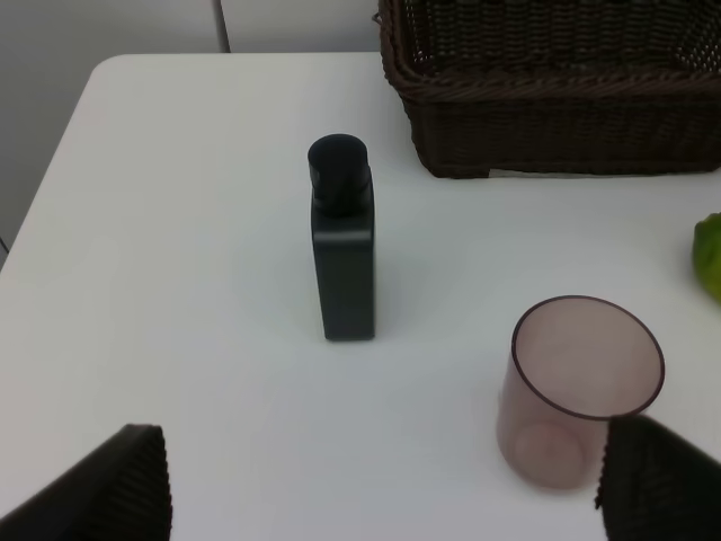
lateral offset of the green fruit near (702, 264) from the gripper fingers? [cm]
Probably 21.4 cm right.

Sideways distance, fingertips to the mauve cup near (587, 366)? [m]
About 0.111 m right.

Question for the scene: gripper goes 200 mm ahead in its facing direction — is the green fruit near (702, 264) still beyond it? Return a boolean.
True

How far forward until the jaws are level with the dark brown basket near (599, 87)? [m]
Roughly 0.351 m.

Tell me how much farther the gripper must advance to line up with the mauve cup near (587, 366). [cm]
About 20.3 cm along the axis.

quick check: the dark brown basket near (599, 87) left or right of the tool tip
The dark brown basket near (599, 87)? right.

